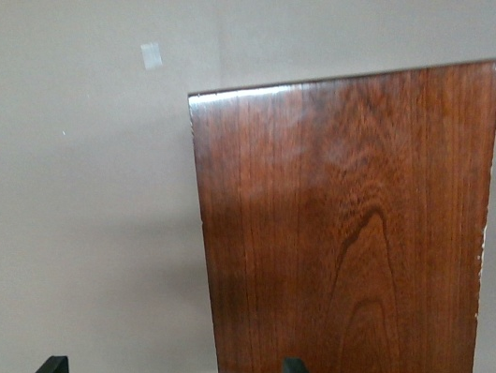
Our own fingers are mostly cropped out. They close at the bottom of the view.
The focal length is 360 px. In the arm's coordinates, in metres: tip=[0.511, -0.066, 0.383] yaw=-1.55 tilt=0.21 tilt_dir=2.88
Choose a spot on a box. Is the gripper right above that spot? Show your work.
Box: at (347, 243)
Going straight down, the gripper lands at: (199, 239)
Gap right in the picture ≈ 0.137 m
Gap up in the picture ≈ -0.004 m
Picture right, in the arm's axes = (cos(yaw), sin(yaw)) = (cos(-1.55), sin(-1.55)) = (0.021, -1.000)
Picture up, in the arm's axes = (-sin(yaw), cos(yaw)) = (1.000, 0.021)
Move = gap right · picture right + gap up · picture up = 0.137 · (0.021, -1.000) + (-0.004) · (1.000, 0.021) = (-0.001, -0.137) m
Goal = tip + move = (0.511, -0.066) + (-0.001, -0.137) = (0.510, -0.203) m
Length of the move = √((-0.001)² + (-0.137)²) = 0.137 m
Lined up (within 0.02 m)? 0.137 ≥ 0.02, so no
